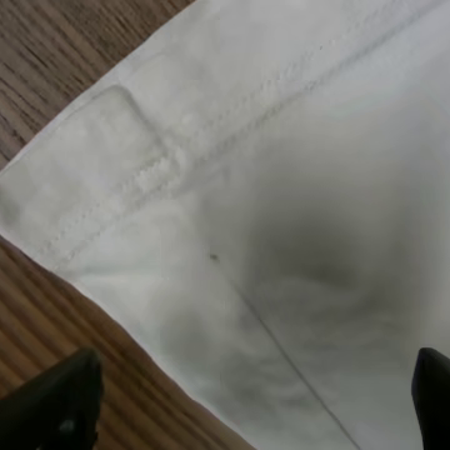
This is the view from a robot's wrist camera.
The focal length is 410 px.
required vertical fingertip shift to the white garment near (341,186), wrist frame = 0.034 m up.
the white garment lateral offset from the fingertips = 0.023 m to the right.
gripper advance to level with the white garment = 0.030 m.
